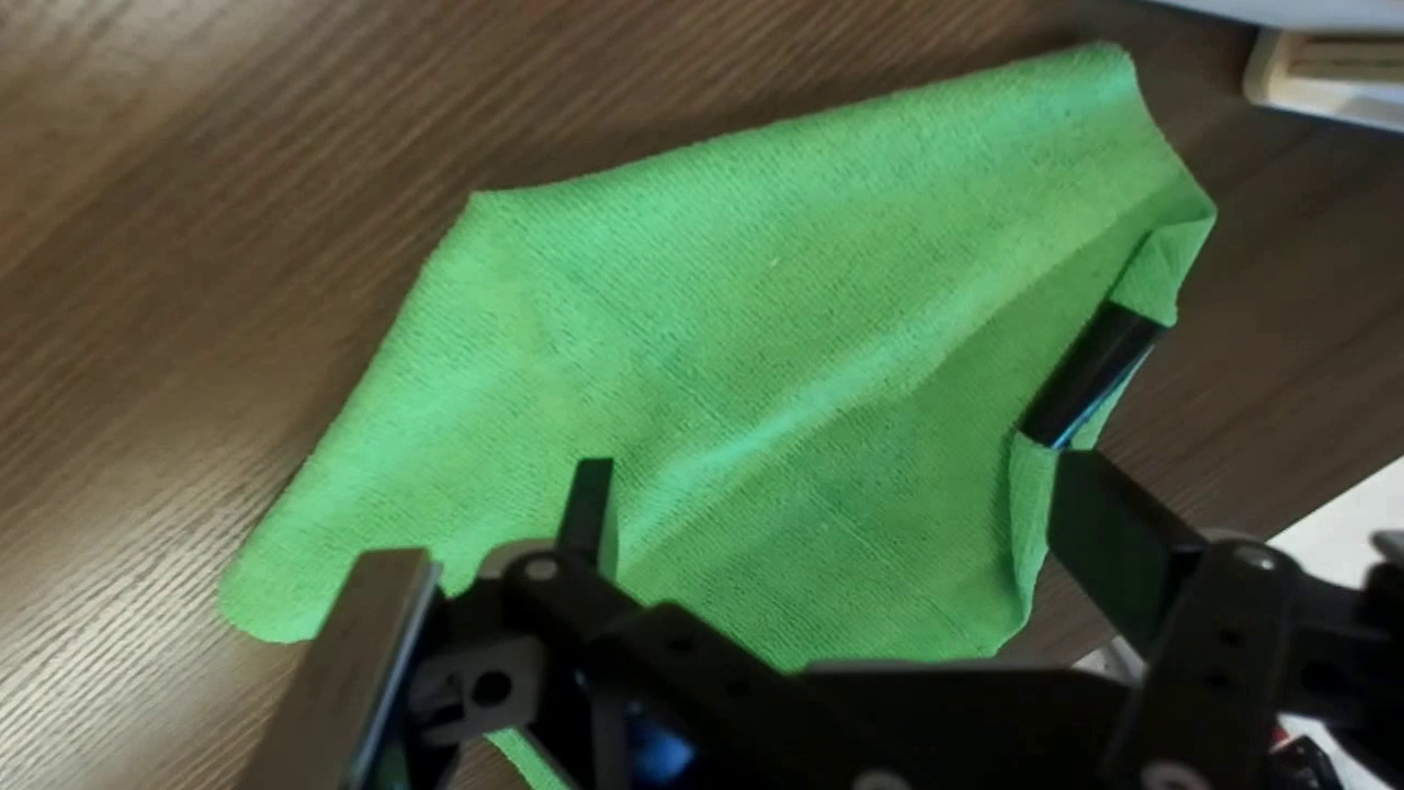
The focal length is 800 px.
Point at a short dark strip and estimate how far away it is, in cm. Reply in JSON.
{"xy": [1091, 376], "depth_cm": 26.4}
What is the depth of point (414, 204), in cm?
22.3
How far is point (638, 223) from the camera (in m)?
0.22
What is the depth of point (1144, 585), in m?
0.13
